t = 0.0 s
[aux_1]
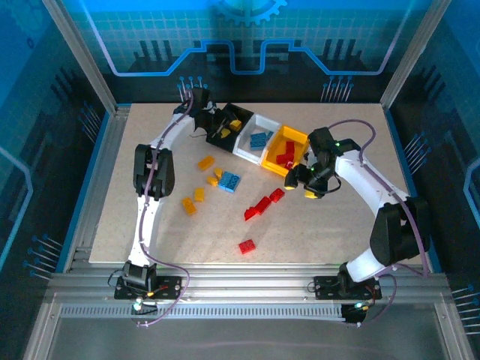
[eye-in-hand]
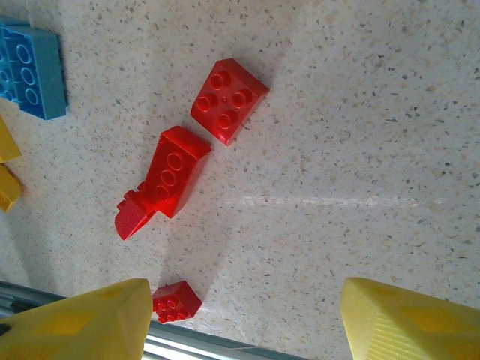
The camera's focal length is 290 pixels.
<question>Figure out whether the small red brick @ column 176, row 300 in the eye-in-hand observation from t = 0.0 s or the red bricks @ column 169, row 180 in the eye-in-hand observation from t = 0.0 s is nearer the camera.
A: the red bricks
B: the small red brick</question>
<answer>A</answer>
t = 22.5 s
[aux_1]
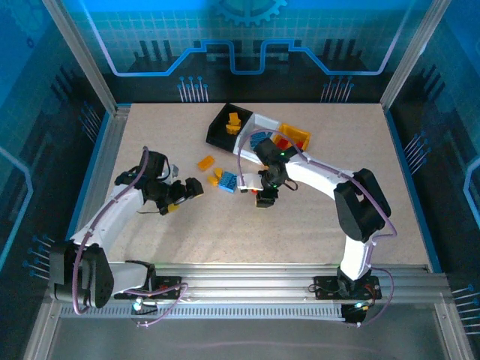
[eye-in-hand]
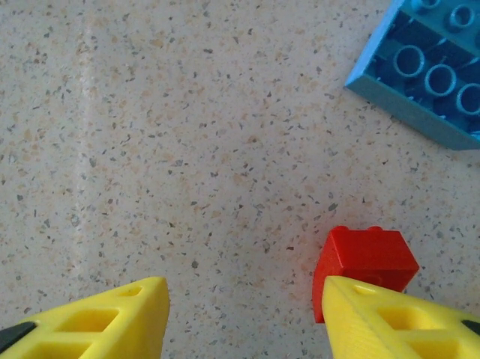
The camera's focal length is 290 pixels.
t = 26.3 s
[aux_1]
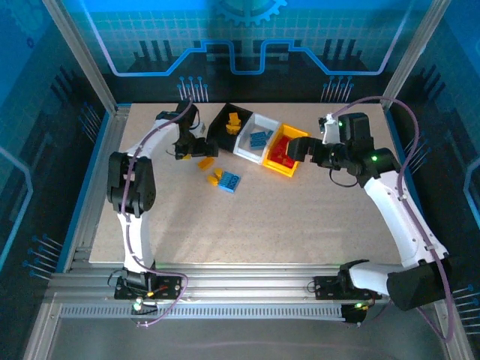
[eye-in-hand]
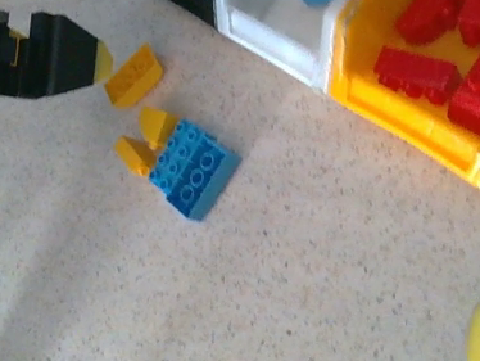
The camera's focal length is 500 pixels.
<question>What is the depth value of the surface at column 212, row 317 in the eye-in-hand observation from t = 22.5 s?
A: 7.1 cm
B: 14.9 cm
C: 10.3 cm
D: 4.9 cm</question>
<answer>B</answer>
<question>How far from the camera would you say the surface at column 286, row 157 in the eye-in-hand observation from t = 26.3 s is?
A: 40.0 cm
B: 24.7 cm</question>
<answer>A</answer>
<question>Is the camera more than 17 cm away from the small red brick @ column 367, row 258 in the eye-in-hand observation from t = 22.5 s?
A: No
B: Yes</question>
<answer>A</answer>
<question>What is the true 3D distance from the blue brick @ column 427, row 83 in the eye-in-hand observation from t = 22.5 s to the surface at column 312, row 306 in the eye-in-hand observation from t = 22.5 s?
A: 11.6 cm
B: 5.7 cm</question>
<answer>A</answer>
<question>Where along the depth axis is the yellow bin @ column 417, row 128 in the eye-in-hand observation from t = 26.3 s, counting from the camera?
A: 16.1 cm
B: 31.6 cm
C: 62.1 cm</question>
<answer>B</answer>
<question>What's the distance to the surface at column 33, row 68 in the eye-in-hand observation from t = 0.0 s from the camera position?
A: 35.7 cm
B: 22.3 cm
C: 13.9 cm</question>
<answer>B</answer>
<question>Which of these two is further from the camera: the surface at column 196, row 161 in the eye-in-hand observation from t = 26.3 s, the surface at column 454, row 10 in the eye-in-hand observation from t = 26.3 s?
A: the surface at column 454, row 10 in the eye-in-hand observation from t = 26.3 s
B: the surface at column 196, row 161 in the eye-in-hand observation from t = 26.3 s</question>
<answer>B</answer>
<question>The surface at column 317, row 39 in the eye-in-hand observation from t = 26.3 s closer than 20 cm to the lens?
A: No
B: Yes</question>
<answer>A</answer>
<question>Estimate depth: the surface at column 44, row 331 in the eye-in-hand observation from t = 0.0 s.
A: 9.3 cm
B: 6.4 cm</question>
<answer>B</answer>
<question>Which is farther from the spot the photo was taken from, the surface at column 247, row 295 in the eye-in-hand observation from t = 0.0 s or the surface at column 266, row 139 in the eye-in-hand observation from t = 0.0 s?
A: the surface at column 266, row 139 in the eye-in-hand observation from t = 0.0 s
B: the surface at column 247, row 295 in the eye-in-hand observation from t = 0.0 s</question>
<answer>B</answer>
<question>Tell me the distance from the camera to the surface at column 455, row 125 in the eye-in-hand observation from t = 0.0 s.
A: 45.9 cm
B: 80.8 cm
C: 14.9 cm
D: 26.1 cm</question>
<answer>C</answer>
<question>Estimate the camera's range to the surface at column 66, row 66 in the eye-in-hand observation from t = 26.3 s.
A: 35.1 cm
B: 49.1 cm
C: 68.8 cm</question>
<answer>A</answer>
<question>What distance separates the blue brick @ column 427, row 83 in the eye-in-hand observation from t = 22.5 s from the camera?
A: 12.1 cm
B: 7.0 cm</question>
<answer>A</answer>
